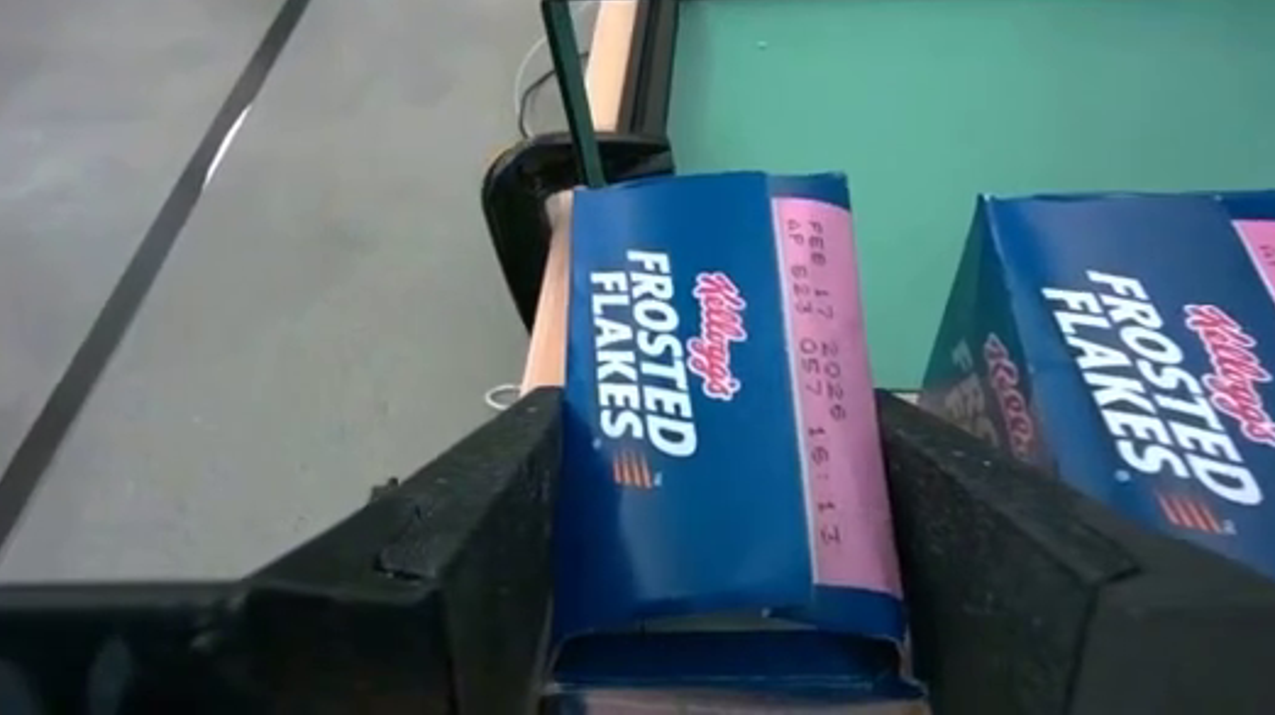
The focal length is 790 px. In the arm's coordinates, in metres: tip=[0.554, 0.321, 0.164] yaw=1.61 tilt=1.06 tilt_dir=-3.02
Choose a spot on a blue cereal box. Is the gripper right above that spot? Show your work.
Blue cereal box: at (1161, 357)
Going straight down, the gripper lands at: (712, 421)
Offset right in the image: about 0.054 m
Offset up in the image: about -0.003 m
Image right, in the arm's axes = (cos(yaw), sin(yaw)) = (cos(1.61), sin(1.61)) = (-0.039, 0.999)
Image up, in the arm's axes = (-sin(yaw), cos(yaw)) = (-0.999, -0.039)
Move = offset right * image right + offset up * image up = 0.054 * (-0.039, 0.999) + (-0.003) * (-0.999, -0.039) = (0.001, 0.054) m
Goal = tip + move = (0.554, 0.321) + (0.001, 0.054) = (0.555, 0.375) m
Distance to move = sqrt(0.001^2 + 0.054^2) = 0.054 m
Lined up (within 0.02 m)? 0.054 >= 0.02, so no
